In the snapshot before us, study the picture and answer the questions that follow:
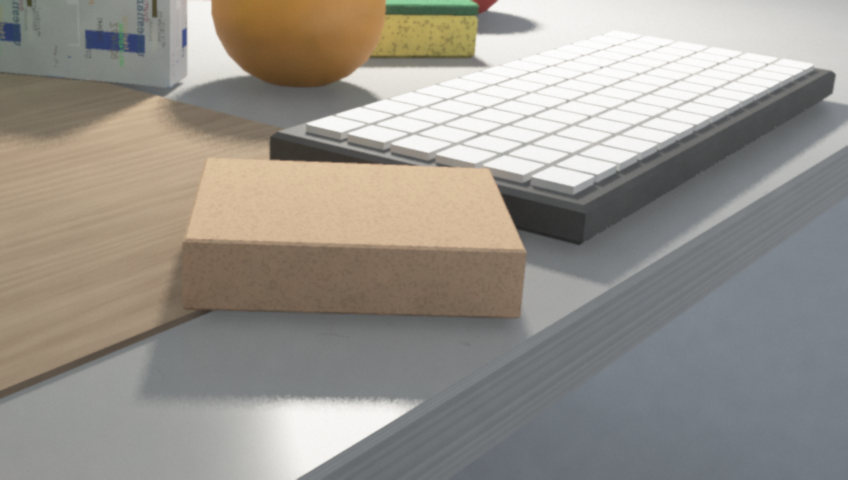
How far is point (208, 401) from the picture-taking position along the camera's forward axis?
0.307 meters

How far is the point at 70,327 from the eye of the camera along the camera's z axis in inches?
13.25

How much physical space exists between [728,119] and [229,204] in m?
0.254

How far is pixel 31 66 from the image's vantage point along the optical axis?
59.3 centimetres

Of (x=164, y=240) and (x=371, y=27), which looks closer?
(x=164, y=240)

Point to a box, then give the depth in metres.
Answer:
(351, 241), 0.351 metres

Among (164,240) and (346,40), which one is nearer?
(164,240)

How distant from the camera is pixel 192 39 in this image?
708mm

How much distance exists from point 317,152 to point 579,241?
10.7cm

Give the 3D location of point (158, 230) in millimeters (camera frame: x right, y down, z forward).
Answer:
(-85, -3, 410)

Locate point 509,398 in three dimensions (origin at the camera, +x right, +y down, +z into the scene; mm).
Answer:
(23, 43, 349)

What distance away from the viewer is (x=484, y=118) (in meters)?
0.506

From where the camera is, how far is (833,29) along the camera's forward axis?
88.0cm

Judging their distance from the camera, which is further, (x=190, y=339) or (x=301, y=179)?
(x=301, y=179)

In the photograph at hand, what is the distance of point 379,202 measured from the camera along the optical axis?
1.264 ft

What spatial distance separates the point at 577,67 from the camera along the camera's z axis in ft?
2.001

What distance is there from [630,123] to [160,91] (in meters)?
0.220

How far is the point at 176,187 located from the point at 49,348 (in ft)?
0.450
